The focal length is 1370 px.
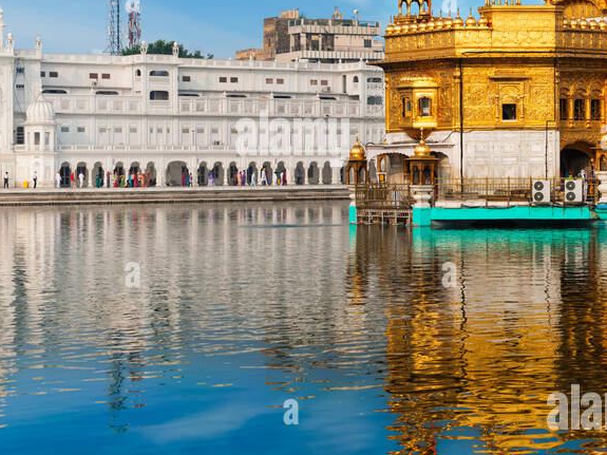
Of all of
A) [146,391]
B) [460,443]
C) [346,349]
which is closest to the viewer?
[460,443]

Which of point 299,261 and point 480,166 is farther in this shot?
point 480,166

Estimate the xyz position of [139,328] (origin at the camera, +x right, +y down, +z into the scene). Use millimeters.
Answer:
(-2656, 1643, 22193)

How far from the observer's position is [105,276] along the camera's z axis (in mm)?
31698

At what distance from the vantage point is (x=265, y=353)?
19.7 m

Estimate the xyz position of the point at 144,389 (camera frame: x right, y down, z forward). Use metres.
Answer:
(-1.96, 1.99, 16.85)

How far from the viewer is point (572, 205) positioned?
5252cm

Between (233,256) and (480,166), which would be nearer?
(233,256)

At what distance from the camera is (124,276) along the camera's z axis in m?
31.5

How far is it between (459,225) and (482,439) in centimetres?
3786

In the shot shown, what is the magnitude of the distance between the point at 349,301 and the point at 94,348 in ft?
23.3

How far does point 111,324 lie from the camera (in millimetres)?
22782

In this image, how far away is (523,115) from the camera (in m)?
58.2

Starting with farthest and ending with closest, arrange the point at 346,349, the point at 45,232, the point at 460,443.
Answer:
the point at 45,232 → the point at 346,349 → the point at 460,443

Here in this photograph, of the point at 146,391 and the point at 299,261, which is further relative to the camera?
the point at 299,261

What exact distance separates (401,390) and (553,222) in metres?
36.3

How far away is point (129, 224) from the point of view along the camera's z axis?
57838 millimetres

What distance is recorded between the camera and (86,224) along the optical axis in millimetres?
57604

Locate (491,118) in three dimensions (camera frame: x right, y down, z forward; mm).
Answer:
(7996, -4629, 58050)

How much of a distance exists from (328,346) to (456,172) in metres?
38.7

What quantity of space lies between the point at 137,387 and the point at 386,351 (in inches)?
171

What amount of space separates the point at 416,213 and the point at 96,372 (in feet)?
114

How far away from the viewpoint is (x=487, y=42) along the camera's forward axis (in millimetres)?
58109
